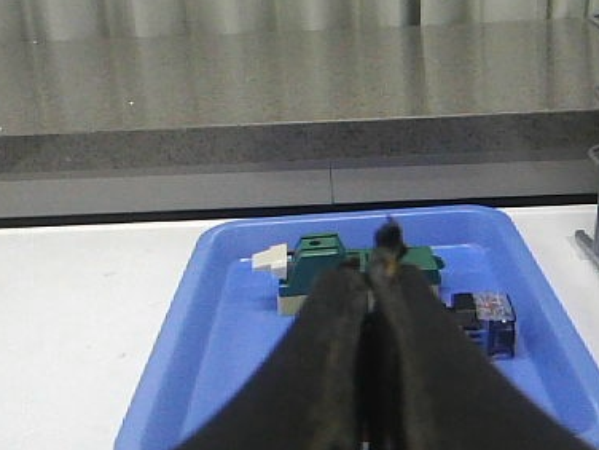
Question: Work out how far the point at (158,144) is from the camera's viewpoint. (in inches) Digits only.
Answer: 29.6

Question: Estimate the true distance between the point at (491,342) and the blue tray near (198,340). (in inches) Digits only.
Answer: 7.6

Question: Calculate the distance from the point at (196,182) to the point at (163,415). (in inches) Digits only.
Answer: 13.6

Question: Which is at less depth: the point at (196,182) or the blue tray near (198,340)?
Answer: blue tray near (198,340)

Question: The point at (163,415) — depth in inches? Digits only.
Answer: 18.0

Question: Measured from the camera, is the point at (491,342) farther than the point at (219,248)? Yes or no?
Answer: No.

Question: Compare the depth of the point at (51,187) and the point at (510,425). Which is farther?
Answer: point at (51,187)

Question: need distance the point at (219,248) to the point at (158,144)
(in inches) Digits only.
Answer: 6.0

